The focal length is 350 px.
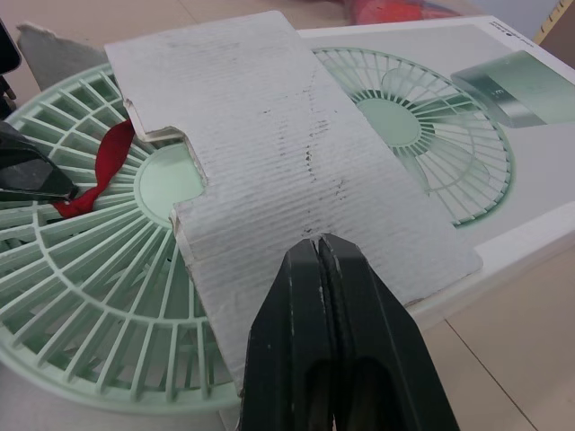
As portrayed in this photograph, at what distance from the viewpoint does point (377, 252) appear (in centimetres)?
10.7

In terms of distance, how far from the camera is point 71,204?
11.6cm

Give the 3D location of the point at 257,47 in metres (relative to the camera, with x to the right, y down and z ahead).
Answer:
(-0.013, -0.075, 0.153)

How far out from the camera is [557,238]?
126mm

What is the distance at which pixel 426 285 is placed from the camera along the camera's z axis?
4.07 inches

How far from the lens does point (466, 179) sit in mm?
136

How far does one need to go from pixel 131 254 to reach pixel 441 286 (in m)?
0.10

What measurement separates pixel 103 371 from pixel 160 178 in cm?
6.0

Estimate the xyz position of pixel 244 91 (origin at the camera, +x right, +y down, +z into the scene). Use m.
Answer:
(-0.017, -0.050, 0.137)

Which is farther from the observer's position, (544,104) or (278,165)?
(544,104)

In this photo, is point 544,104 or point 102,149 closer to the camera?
point 102,149

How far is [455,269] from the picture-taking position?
0.11 meters

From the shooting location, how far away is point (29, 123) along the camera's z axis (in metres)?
0.13

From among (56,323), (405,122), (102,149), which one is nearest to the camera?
(56,323)

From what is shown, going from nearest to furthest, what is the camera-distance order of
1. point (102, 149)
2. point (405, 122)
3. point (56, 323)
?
point (56, 323)
point (102, 149)
point (405, 122)

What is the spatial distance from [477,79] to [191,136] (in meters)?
0.15

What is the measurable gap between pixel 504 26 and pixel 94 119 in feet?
0.82

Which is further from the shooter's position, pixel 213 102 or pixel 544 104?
pixel 544 104

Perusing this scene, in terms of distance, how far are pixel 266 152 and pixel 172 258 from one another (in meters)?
0.05

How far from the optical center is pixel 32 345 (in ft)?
0.33

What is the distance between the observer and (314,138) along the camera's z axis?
0.13 metres

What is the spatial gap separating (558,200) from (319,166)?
0.316ft

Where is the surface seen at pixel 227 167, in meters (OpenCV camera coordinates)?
(-0.020, -0.017, 0.116)
